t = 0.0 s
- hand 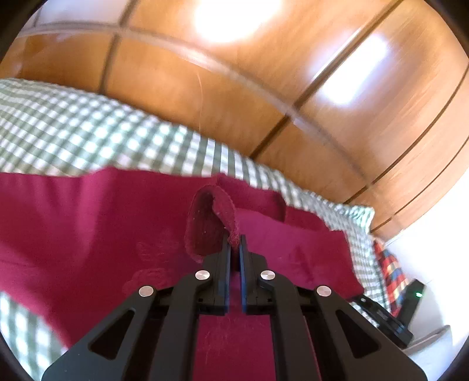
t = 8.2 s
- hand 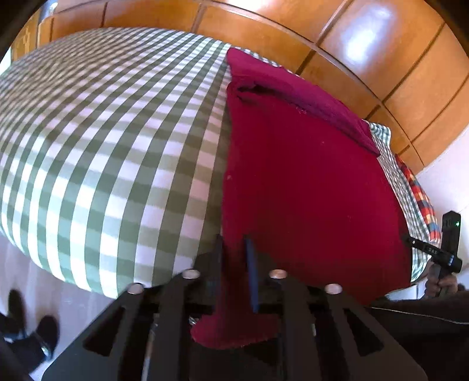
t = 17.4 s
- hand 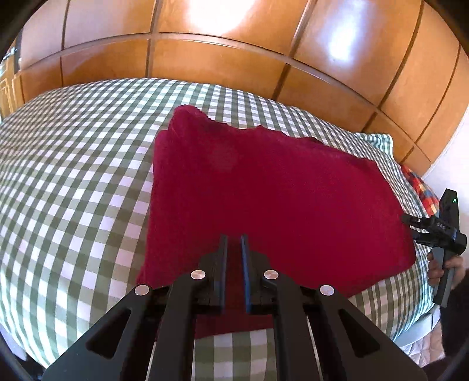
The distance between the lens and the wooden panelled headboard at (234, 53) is 38.1 cm.
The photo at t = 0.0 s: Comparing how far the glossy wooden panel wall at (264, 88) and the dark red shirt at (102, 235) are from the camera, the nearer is the dark red shirt.
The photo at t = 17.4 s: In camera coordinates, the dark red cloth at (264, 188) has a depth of 16.9 cm.
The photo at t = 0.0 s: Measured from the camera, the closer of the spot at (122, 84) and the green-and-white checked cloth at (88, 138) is the green-and-white checked cloth at (88, 138).
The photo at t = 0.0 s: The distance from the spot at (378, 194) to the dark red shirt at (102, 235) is 71.7 cm.
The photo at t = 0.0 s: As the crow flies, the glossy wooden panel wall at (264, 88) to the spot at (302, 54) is 10.1 cm.
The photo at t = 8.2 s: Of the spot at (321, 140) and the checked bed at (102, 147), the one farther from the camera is the spot at (321, 140).
